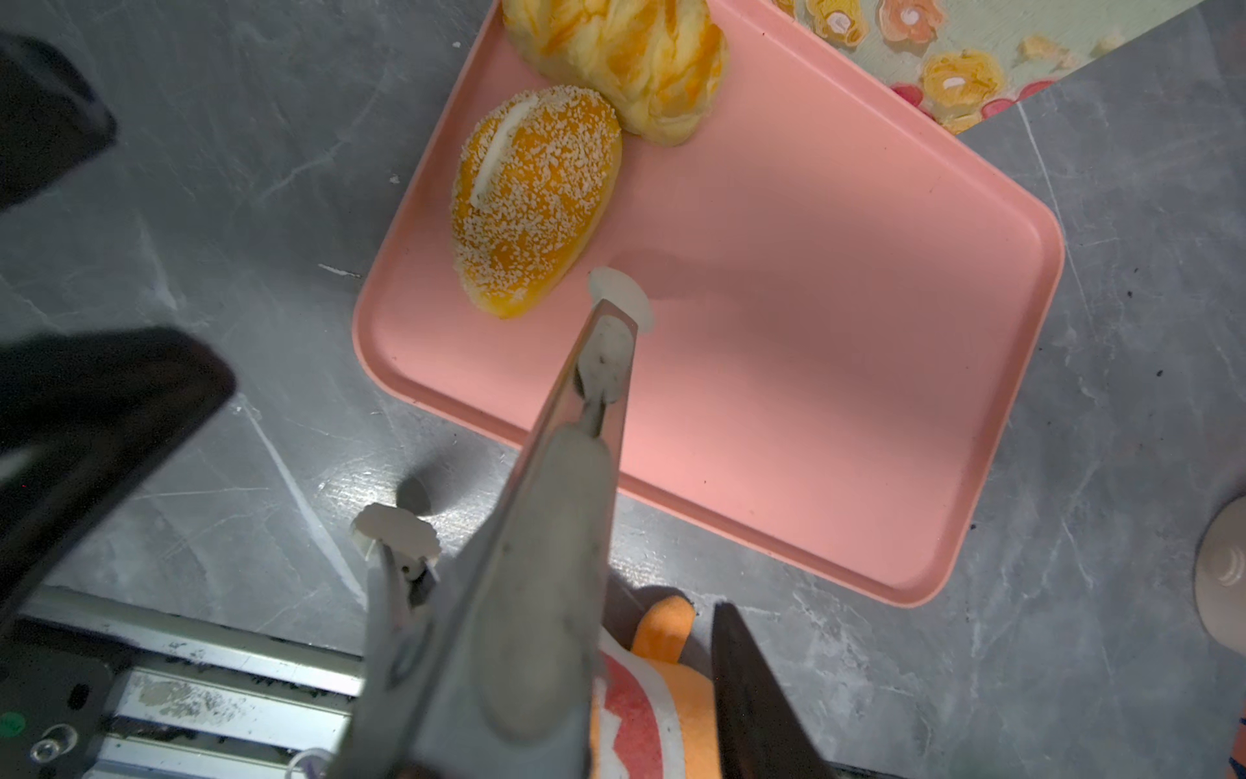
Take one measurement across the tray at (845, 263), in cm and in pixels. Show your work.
True size ~ 27.0 cm
Opposite edges: (629, 494), (820, 42)
Size in pixels = sqrt((820 - 629)**2 + (494 - 42)**2) = 491 px
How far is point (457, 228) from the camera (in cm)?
19.6
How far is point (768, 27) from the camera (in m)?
0.255
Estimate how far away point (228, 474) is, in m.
0.213
